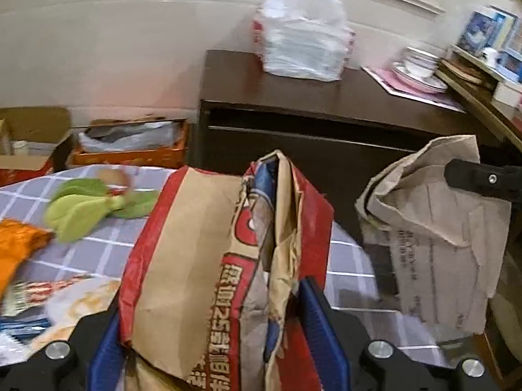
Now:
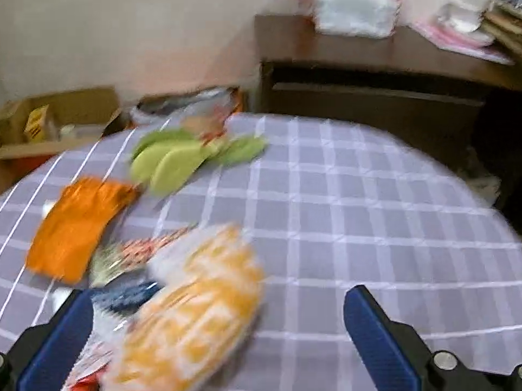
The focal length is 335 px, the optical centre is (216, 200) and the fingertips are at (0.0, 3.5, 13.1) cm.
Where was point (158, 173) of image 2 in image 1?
[66, 222]
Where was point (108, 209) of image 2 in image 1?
[22, 251]
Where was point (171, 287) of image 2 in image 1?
[57, 327]
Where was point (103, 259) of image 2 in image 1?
[14, 294]
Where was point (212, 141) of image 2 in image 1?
[116, 196]
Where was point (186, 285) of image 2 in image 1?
[67, 327]
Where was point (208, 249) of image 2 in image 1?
[89, 299]
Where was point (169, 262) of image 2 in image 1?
[61, 305]
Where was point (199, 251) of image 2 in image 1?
[82, 299]
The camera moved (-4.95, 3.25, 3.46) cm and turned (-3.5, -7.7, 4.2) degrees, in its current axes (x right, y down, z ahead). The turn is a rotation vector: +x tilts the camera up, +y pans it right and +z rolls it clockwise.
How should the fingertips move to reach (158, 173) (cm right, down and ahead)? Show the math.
Same point in image 1: (66, 222)
Lens distortion: too large to triangulate
Depth: about 25.2 cm
Right of the camera = (x - centre x) * depth / focal length = (158 - 216) * 25.2 / 335 = -4.4 cm
Down from the camera = (y - centre y) * depth / focal length = (173 - 200) * 25.2 / 335 = -2.0 cm
Offset = (right, down, depth) - fingertips = (-4.4, -2.0, 25.2) - (0.0, 3.5, 13.1) = (-4.4, -5.5, 12.1) cm
Between the fingers? no
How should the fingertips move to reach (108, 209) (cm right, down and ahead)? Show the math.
Same point in image 1: (22, 251)
Lens distortion: too large to triangulate
Depth: about 23.4 cm
Right of the camera: about -7.8 cm
Down from the camera: about 0.7 cm
Offset = (right, down, depth) - fingertips = (-7.8, 0.7, 23.4) - (0.0, 3.5, 13.1) = (-7.8, -2.8, 10.3) cm
Between the fingers? no
